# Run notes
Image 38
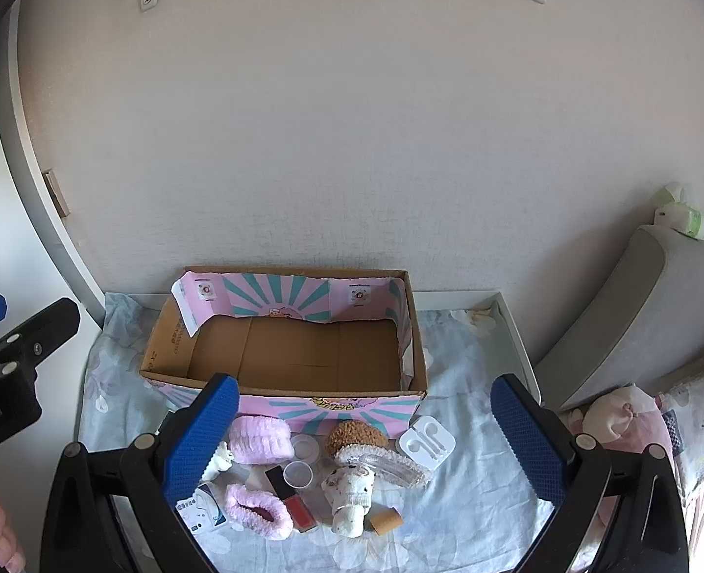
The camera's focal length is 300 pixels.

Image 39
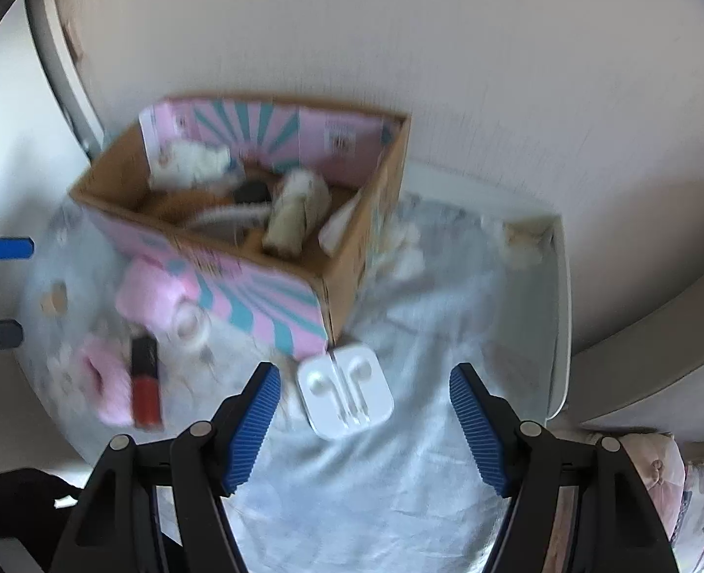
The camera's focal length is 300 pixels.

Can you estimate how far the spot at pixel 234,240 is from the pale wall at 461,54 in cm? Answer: roughly 25.3 centimetres
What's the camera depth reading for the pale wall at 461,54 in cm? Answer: roughly 16.8 centimetres
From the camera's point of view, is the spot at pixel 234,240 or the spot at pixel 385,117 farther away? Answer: the spot at pixel 234,240
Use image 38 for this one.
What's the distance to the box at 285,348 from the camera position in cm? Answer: roughly 41.0 centimetres
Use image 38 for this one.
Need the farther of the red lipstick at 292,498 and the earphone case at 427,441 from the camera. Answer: the earphone case
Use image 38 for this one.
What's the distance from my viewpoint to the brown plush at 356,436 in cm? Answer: roughly 29.5 centimetres
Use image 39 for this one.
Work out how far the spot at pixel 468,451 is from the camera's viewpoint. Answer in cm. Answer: roughly 18.6 centimetres
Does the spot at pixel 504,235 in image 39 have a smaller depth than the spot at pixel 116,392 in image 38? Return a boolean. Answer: true
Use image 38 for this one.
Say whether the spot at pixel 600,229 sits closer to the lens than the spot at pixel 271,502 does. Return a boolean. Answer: false
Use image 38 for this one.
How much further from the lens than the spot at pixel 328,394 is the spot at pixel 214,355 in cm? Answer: roughly 12.2 centimetres
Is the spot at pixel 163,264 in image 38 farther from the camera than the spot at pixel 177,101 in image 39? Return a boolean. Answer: true
